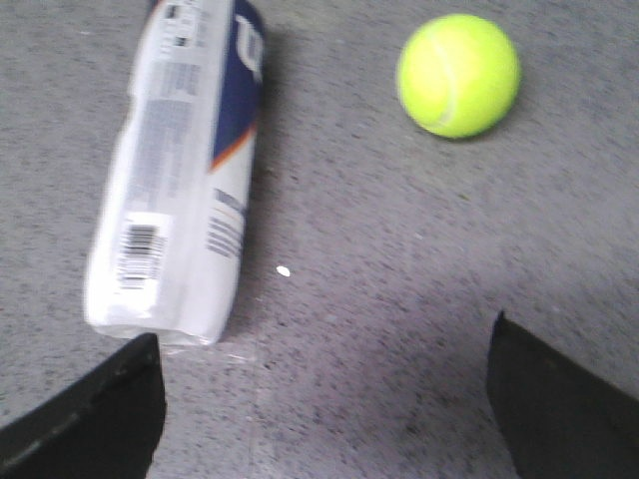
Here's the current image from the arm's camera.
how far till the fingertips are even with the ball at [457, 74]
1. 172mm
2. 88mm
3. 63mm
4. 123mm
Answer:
1.
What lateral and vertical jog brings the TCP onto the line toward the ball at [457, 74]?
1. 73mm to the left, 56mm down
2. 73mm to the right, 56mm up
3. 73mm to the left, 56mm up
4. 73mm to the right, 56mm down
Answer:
2.
